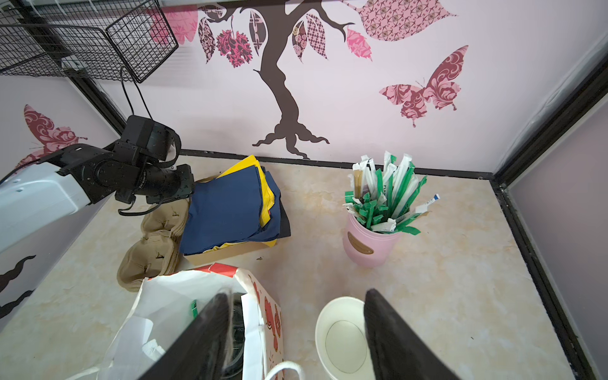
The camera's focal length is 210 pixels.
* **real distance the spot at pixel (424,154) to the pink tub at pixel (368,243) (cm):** 38
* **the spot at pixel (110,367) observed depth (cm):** 20
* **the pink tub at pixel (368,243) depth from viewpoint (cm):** 39
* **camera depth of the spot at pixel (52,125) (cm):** 58
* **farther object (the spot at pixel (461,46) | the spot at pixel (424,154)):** spot at pixel (424,154)
